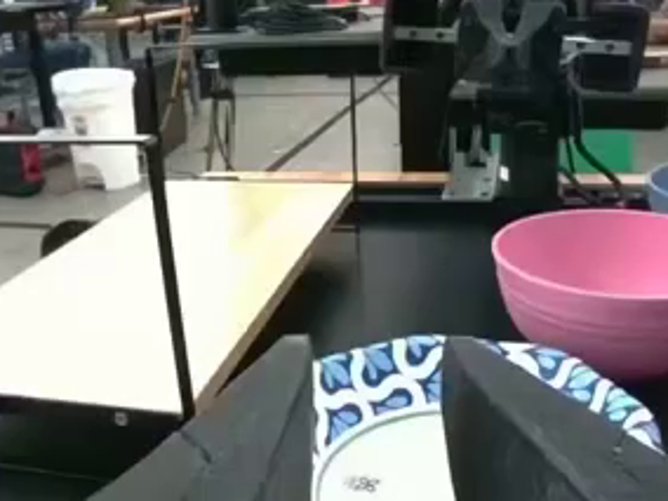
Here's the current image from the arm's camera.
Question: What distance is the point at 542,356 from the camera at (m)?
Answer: 0.407 m

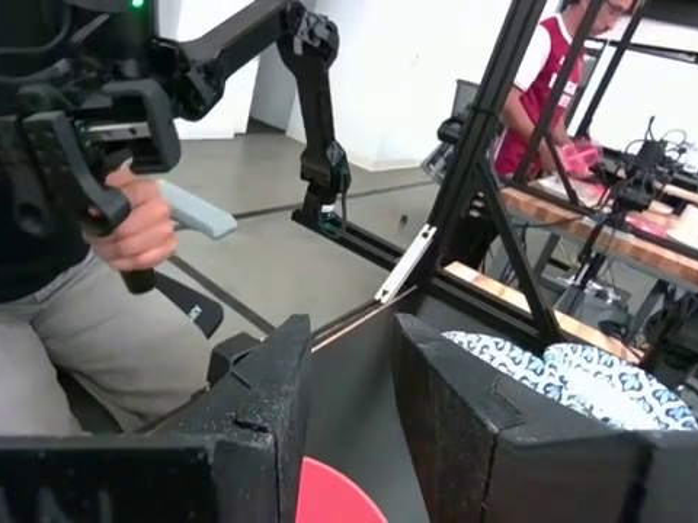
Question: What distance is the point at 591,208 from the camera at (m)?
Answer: 1.895 m

